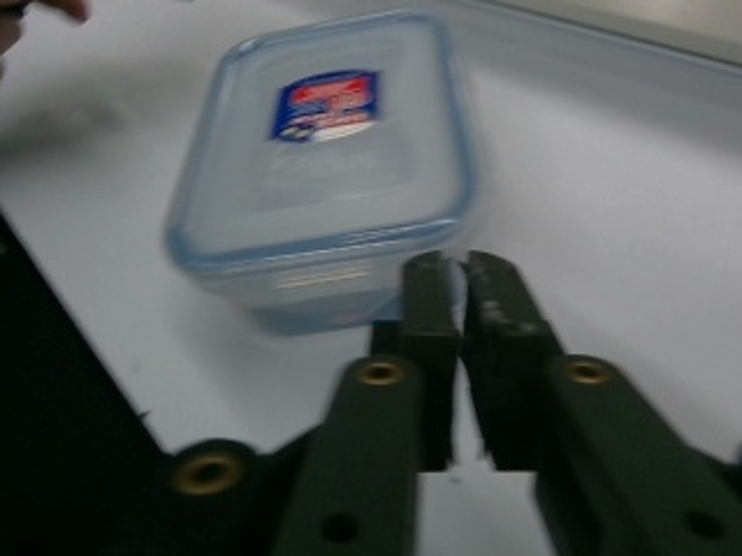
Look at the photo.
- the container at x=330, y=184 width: 0.095 m
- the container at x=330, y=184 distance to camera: 0.146 m
